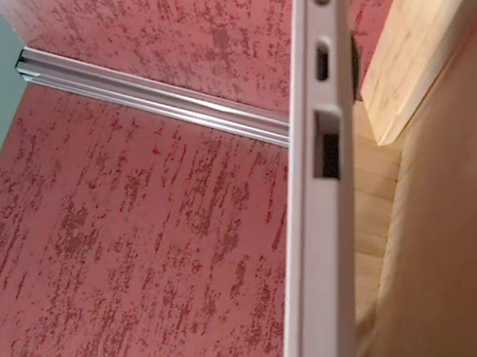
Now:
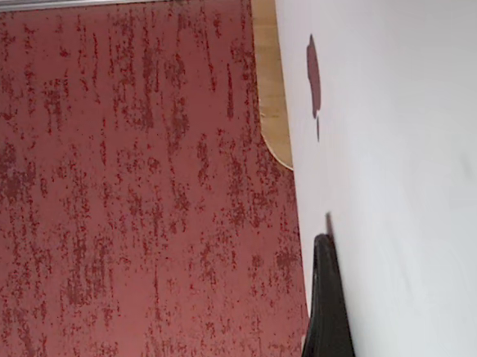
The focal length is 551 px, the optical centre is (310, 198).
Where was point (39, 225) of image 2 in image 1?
[82, 285]
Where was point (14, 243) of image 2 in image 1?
[55, 293]
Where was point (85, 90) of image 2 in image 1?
[162, 186]
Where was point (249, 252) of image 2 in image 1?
out of view
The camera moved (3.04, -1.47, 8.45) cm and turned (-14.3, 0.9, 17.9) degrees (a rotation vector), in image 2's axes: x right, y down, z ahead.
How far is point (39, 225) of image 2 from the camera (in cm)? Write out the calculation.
In image 1: (82, 285)
Lens distortion: small, but non-square pixels can throw off triangulation
Depth ~ 67.5 cm
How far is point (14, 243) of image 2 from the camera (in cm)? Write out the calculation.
In image 1: (55, 293)
Lens distortion: small, but non-square pixels can throw off triangulation
Depth ~ 67.2 cm
